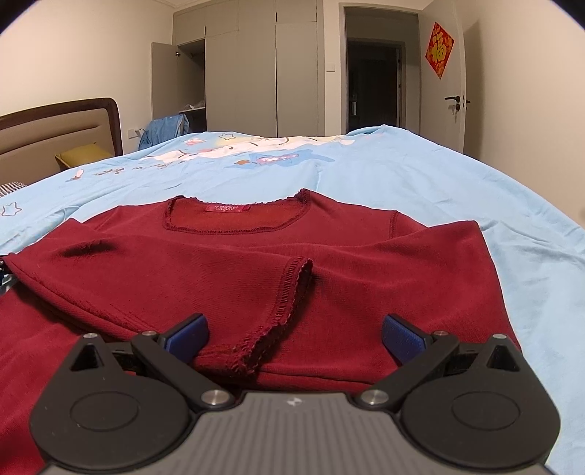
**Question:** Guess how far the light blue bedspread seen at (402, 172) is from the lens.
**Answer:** 48.3 cm

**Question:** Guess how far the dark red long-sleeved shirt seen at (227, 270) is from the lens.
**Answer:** 17.3 cm

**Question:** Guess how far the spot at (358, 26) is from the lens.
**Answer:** 267.4 cm

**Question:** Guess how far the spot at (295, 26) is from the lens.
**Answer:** 211.0 cm

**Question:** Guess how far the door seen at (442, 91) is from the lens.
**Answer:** 176.9 cm

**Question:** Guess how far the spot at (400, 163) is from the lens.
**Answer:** 55.9 cm

